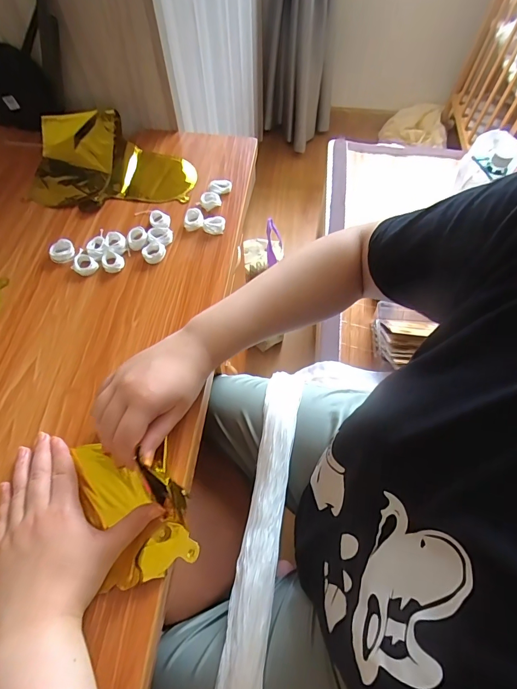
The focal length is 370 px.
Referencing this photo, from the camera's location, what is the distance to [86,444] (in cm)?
37.6

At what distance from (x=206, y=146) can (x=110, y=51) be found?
181mm

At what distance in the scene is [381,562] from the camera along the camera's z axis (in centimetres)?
28.3

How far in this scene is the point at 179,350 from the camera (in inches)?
14.36

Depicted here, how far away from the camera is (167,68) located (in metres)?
0.574

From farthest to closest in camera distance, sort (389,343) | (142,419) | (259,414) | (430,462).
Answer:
(389,343)
(259,414)
(142,419)
(430,462)

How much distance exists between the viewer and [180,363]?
35.5 centimetres

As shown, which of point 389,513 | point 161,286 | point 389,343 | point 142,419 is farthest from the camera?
point 389,343

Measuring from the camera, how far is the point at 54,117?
0.602 metres

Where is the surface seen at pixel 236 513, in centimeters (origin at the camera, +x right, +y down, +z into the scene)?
(-3.7, 28.0, 60.7)

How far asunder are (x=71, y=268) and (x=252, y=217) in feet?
3.620

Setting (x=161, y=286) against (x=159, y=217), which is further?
(x=159, y=217)

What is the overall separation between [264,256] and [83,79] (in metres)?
0.717

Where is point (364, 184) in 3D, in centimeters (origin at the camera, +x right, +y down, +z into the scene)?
(33.9, -51.4, 118.7)

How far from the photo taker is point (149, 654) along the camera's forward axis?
30.0 cm

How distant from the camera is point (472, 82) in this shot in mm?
1418

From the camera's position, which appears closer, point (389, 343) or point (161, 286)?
point (161, 286)

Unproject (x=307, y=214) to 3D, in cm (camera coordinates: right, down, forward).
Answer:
(20.0, -52.6, 149.7)

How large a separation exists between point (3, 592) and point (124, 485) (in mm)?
113

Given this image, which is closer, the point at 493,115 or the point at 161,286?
the point at 161,286

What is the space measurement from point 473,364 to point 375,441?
106mm

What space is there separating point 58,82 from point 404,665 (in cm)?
79.7

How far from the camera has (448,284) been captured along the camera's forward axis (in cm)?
30.9
